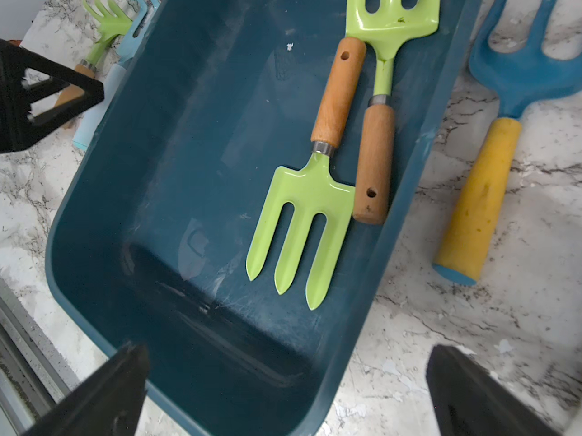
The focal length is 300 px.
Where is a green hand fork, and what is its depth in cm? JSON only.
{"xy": [392, 25], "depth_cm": 22.6}
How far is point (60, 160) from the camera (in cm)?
38.4
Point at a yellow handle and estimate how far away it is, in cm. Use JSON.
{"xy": [462, 253], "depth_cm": 17.6}
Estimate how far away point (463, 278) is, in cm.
17.7
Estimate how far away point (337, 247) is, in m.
0.217
